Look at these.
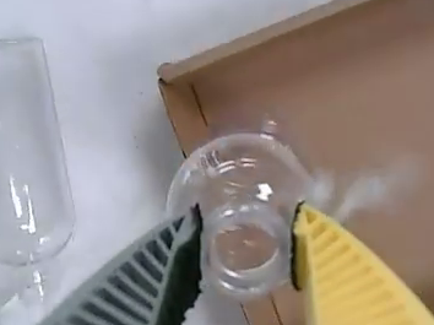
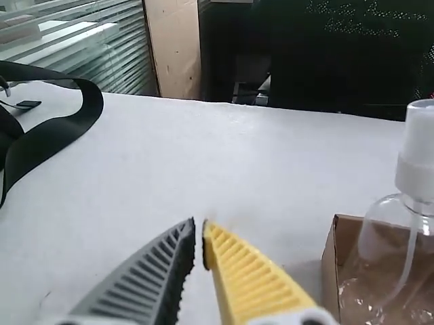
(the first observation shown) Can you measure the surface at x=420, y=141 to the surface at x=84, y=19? Roughly 5.9 inches in a straight line.
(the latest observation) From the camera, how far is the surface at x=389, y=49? The camera is 16.6 inches from the surface at x=389, y=49.
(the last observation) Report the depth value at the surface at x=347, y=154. 12.3 inches or so.
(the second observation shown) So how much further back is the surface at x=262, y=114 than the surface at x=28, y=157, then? Roughly 2.5 inches farther from the camera.
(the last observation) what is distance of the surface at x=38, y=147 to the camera Roughly 11.8 inches.
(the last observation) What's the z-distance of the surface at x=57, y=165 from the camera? Approximately 11.2 inches.
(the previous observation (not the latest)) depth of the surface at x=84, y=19 Its depth is about 9.3 inches.
